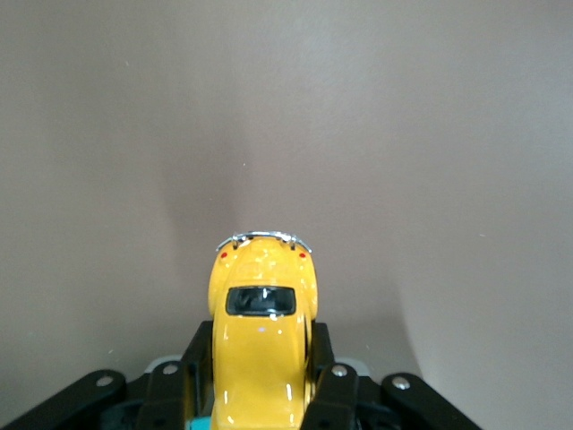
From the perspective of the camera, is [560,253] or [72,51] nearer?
[72,51]

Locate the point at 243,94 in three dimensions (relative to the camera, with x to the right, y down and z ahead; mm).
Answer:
(-36, -95, 270)

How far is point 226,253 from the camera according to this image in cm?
15.0

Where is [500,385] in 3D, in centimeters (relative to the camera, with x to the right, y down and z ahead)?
(18.4, 14.7, 29.8)

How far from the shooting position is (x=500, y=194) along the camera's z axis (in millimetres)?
289

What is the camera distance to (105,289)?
0.884 ft

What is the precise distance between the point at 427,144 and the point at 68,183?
0.936ft

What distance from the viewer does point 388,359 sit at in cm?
28.9

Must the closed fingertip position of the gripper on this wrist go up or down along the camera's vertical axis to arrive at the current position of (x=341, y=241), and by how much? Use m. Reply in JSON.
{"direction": "up", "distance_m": 0.040}

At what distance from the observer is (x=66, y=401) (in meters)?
0.100

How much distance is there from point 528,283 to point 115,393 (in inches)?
12.67

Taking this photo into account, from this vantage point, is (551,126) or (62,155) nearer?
(62,155)

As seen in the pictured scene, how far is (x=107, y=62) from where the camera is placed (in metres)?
0.261

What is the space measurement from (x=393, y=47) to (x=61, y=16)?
10.07 inches

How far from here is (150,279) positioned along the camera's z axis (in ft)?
0.891

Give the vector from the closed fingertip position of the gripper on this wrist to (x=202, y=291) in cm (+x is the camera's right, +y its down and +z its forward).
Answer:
(-5.7, 0.0, 11.1)

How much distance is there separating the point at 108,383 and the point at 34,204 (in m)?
0.217

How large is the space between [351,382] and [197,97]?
0.232 meters

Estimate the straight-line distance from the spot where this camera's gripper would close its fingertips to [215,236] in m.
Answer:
0.127

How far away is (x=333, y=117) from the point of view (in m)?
0.276

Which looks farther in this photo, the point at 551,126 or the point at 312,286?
the point at 551,126

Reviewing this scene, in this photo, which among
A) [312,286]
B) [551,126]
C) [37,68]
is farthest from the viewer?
[551,126]

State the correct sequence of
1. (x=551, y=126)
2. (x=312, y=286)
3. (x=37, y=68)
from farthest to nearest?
(x=551, y=126), (x=37, y=68), (x=312, y=286)

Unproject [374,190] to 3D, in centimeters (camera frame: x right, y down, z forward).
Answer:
(7.0, -2.1, 28.1)

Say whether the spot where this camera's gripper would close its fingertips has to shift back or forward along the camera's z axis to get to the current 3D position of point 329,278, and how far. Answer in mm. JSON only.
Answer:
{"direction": "forward", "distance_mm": 118}

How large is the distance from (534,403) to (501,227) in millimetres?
158

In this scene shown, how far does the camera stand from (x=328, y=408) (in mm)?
92
